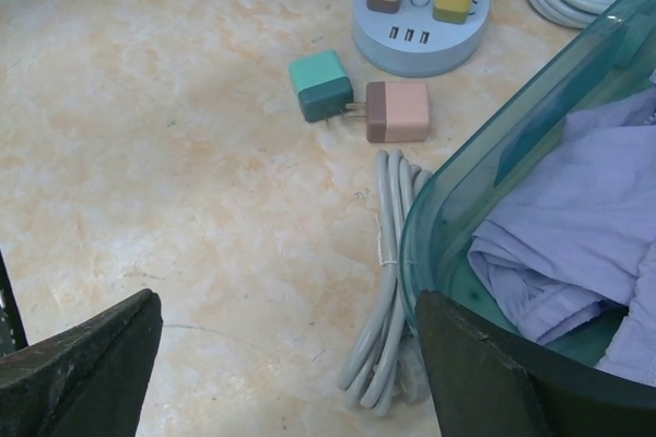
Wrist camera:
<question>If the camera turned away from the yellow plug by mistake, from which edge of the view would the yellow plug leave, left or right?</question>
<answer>right</answer>
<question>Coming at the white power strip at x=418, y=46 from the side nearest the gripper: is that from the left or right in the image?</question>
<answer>left</answer>
